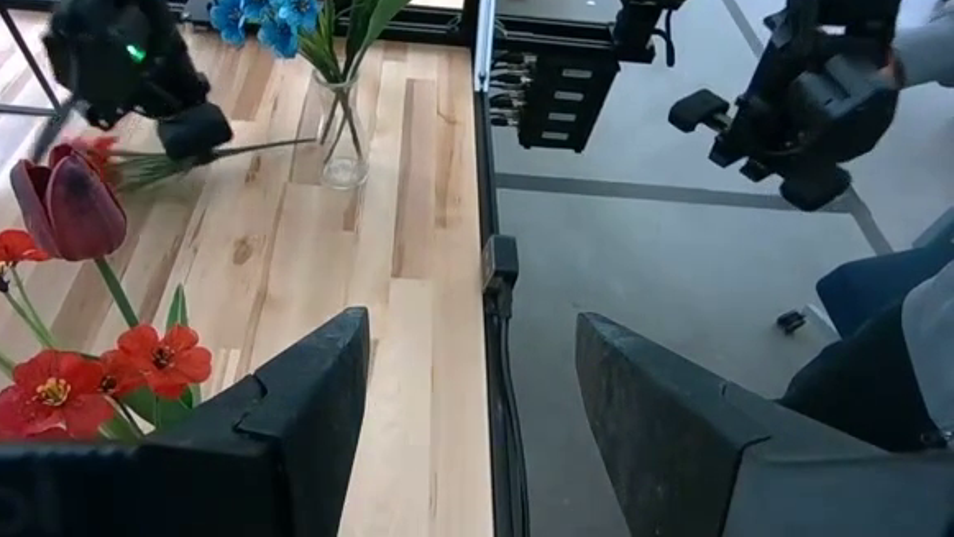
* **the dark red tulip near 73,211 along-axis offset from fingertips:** 104 mm.
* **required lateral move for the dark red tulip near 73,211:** Left.
